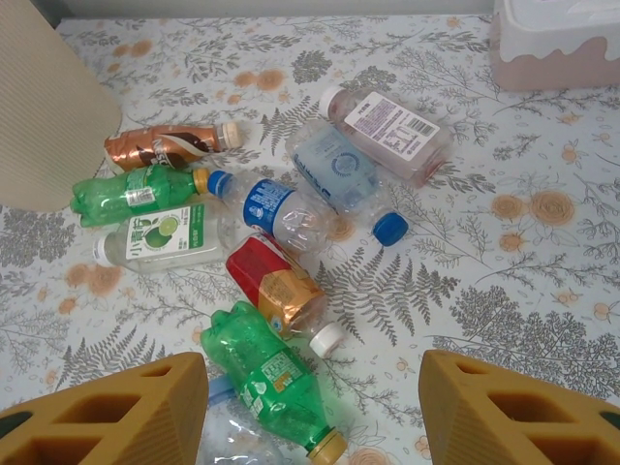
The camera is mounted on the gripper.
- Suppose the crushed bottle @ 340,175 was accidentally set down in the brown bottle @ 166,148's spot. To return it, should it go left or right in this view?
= right
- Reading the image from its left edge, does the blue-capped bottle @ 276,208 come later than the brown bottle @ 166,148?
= yes
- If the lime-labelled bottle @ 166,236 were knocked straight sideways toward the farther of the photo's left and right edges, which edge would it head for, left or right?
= right
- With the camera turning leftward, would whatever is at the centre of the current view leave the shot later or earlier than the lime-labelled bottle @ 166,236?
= earlier
